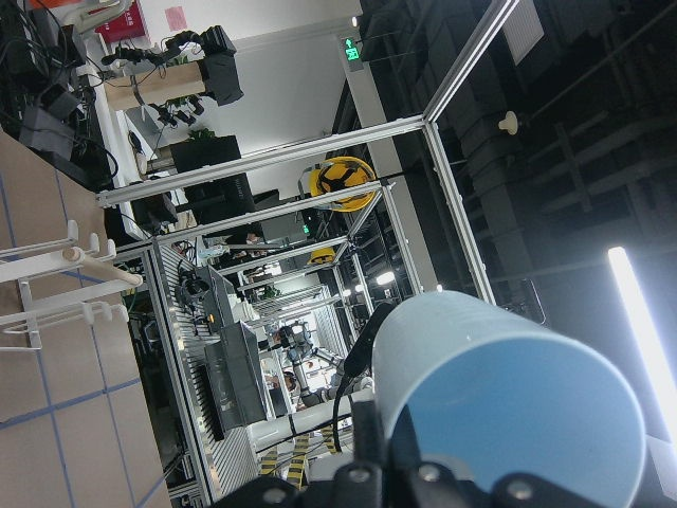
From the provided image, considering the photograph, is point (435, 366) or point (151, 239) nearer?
point (435, 366)

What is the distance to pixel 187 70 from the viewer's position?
81.27 inches

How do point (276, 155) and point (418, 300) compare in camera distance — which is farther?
point (276, 155)

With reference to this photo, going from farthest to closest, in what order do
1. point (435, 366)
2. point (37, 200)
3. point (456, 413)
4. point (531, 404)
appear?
point (37, 200) > point (456, 413) > point (531, 404) > point (435, 366)

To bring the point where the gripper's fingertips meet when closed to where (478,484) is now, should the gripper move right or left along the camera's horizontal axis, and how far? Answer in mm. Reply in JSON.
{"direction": "right", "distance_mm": 40}

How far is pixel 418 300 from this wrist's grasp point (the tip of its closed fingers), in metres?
0.072

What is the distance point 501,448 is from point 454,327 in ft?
0.232

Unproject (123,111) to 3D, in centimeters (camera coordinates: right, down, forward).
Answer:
(-97.4, -64.5, 218.9)

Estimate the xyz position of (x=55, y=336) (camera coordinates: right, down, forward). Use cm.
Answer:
(-48.8, 13.7, 83.7)

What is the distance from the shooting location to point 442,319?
6.82 inches

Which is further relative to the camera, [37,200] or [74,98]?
[74,98]

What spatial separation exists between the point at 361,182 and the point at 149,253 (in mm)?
865

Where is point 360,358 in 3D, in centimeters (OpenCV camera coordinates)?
(1.9, 10.2, 48.9)

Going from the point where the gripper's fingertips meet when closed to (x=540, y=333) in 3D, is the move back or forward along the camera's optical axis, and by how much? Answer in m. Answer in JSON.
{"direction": "back", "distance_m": 0.022}

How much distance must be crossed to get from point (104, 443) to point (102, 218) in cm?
58.5

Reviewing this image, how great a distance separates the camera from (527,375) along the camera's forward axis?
0.196 meters

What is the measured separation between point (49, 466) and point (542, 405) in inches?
29.90

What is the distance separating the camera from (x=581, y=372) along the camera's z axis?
6.37 inches

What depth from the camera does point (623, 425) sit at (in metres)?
0.152

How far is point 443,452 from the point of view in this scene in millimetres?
201

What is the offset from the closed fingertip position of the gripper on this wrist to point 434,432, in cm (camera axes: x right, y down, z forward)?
(2.7, 1.7, 4.8)

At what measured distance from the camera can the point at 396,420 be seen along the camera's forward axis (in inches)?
5.48

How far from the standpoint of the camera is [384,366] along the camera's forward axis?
0.586 feet

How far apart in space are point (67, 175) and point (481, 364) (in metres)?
1.130

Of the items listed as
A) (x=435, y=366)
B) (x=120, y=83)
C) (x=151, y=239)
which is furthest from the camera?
(x=120, y=83)

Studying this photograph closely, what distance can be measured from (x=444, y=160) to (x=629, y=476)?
1243 millimetres

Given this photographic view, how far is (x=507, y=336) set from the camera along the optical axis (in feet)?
0.447
